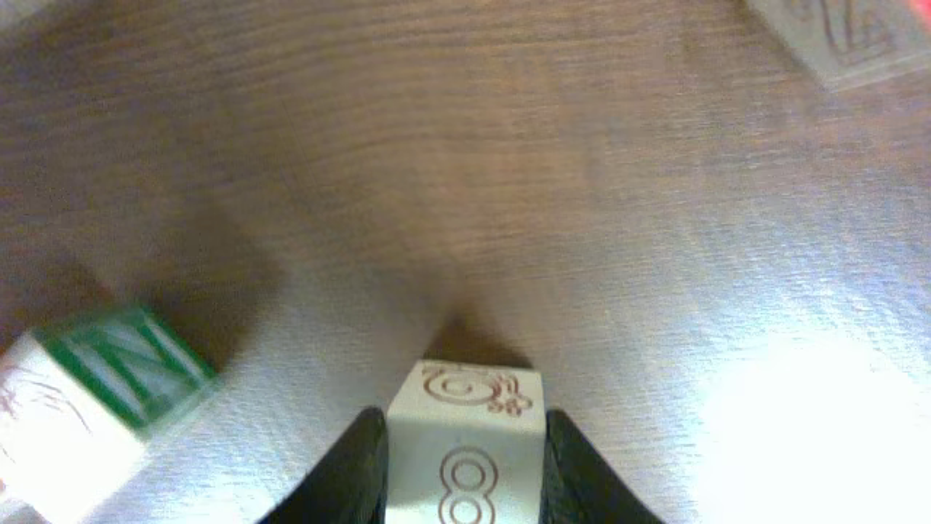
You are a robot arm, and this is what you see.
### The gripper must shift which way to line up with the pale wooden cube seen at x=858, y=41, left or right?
right

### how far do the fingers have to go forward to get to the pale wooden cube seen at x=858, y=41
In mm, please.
38

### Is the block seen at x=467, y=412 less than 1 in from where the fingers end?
Yes

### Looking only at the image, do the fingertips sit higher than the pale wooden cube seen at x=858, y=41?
No

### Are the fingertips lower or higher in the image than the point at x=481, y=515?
Higher

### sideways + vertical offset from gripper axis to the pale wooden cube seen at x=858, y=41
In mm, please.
84 right, 72 up

